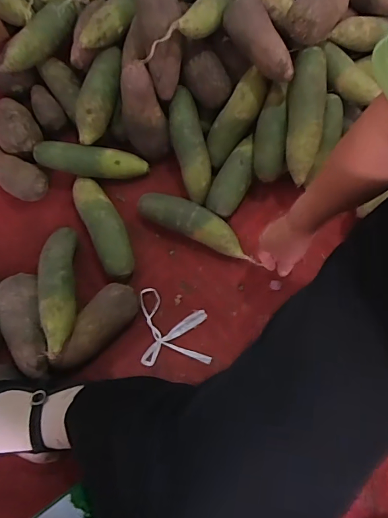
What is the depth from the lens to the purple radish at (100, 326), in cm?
60.6
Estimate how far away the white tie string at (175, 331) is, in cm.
62.7
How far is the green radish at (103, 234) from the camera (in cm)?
65.3
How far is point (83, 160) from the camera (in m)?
0.669
